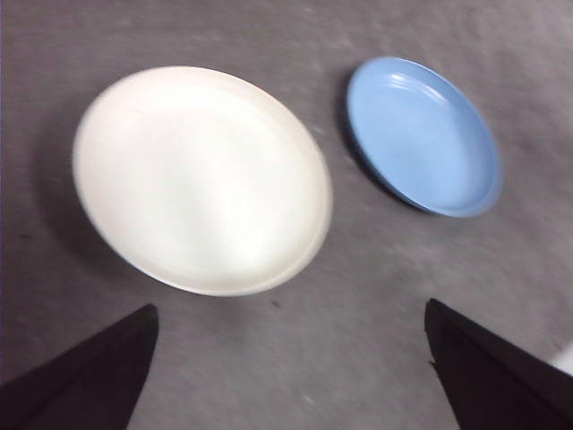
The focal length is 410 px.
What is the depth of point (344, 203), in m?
0.40
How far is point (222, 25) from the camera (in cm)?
43.1
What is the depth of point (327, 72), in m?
0.47
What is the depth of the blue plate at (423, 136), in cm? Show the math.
Real size ≈ 20.8 cm
Edge pixels: (359, 68), (486, 208)
Size in the image = √((486 - 359)² + (208 - 68)²) = 189 px
Depth = focal length × real size / size in the image = 410 × 20.8 / 189 = 45.1 cm
